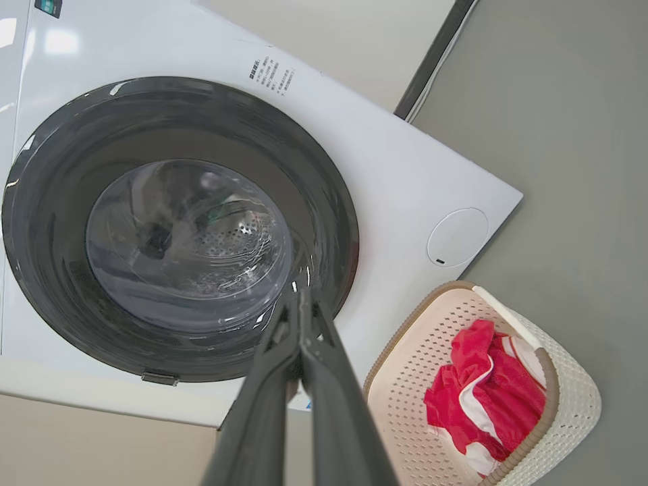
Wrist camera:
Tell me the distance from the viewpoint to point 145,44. 34.0 cm
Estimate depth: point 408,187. 49.4 cm
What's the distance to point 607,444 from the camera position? 37.1 cm
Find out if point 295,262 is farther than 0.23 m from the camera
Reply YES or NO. YES
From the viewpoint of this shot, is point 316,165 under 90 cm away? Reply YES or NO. YES
